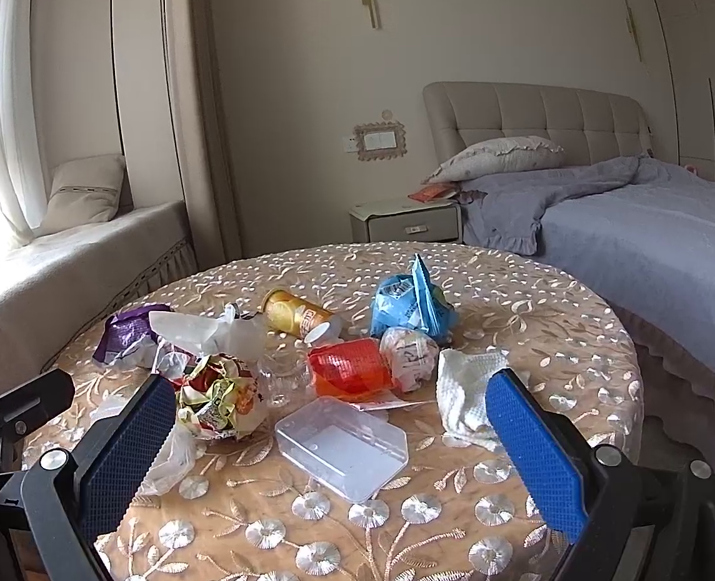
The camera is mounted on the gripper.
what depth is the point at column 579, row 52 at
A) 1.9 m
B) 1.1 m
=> A)
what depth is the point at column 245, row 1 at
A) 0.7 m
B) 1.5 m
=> B)
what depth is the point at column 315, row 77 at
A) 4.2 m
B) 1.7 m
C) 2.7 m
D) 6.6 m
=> B)
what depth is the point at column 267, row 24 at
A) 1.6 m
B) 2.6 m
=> A)
